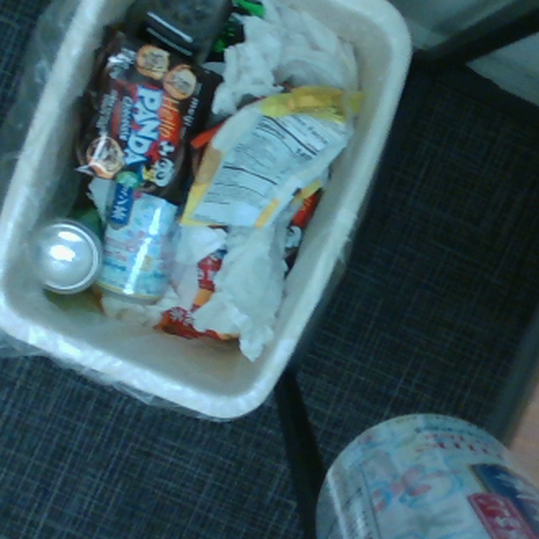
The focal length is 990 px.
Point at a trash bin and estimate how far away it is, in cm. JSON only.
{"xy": [201, 376], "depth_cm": 70.8}
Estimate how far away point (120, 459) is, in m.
1.024
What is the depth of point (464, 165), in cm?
99.4
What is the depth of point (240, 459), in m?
1.032
